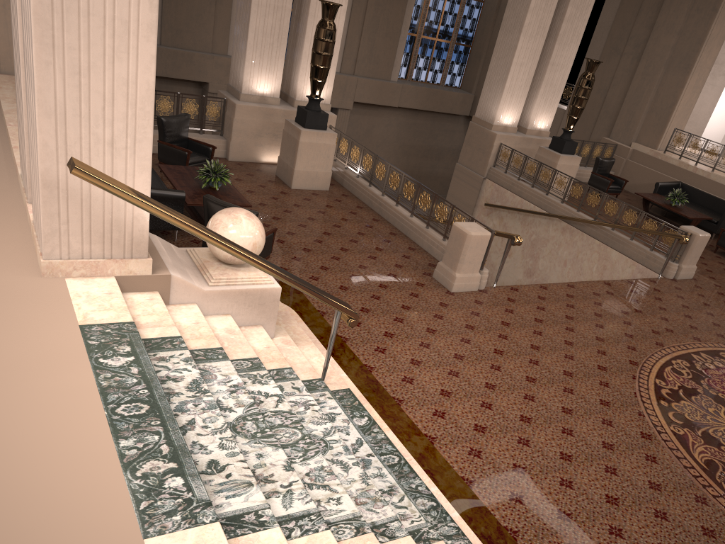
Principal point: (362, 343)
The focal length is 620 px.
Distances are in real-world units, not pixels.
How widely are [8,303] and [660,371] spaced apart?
266 inches

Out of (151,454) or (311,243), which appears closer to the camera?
(151,454)

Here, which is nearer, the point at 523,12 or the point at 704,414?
the point at 704,414

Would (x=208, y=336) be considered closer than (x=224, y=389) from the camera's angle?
No

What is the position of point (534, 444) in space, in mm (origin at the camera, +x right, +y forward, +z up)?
(1530, 5560, -898)

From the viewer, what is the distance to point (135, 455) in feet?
10.1

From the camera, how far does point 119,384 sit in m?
3.51

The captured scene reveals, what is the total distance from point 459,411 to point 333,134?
20.2ft

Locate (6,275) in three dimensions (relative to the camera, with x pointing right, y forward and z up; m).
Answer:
(-2.42, 4.25, 0.46)

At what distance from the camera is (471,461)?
16.9 ft

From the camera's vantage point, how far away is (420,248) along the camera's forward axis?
30.2 ft

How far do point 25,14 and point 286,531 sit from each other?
3.47 metres

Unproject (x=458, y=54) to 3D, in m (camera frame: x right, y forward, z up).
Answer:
(3.19, 20.73, 9.59)

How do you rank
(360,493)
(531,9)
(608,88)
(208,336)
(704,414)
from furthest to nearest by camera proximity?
(608,88)
(531,9)
(704,414)
(208,336)
(360,493)

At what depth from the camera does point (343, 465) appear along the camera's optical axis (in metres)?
4.11

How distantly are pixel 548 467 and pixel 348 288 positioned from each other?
3.29 metres

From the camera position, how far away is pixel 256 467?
3.56 m

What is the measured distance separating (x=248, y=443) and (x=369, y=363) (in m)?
2.57

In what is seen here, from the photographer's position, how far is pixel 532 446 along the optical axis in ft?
18.1

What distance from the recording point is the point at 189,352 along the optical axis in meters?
4.18

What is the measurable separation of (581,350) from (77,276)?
553 centimetres

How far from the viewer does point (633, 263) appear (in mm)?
10974

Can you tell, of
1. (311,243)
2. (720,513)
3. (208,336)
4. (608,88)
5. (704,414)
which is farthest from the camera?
(608,88)
